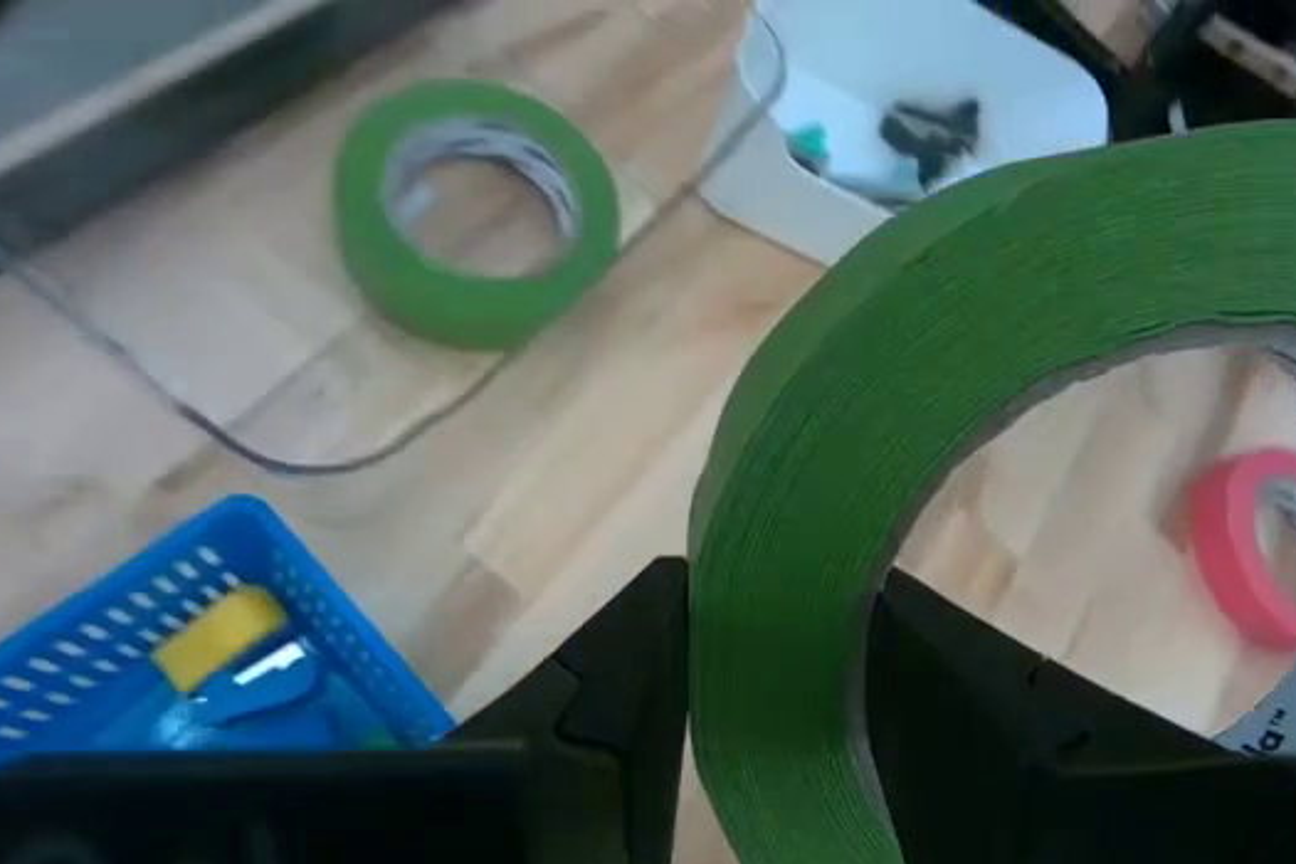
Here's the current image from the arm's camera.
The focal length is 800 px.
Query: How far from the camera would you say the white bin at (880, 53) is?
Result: 44.1 cm
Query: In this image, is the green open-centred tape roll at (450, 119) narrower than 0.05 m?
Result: nope
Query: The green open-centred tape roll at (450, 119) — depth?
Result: 34.6 cm
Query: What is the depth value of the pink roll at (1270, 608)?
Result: 43.1 cm
